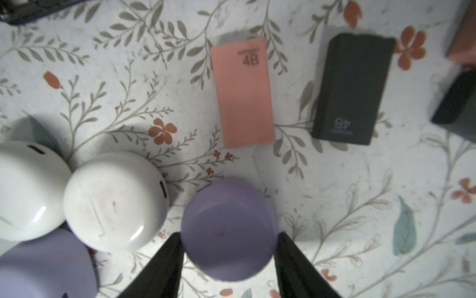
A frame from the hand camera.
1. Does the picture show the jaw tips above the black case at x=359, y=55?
No.
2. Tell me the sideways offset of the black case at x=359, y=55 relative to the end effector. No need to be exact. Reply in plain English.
It comes to 6 centimeters to the right.
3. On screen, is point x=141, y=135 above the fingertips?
Yes.
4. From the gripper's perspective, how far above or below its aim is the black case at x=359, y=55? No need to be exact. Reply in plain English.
Move 9 centimeters up.
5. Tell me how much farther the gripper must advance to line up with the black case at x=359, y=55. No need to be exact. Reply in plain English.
I'd say 2 centimeters.
